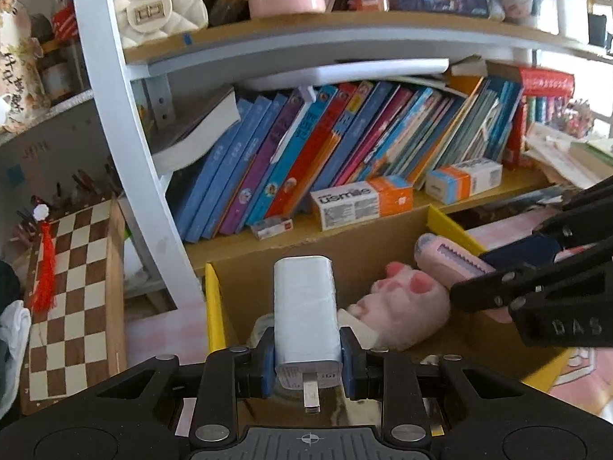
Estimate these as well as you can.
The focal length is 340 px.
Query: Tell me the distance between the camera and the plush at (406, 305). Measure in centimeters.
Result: 29.2
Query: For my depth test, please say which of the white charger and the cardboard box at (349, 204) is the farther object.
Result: cardboard box
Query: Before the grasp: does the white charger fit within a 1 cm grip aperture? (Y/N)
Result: N
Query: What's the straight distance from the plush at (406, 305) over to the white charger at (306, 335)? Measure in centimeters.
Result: 19.1
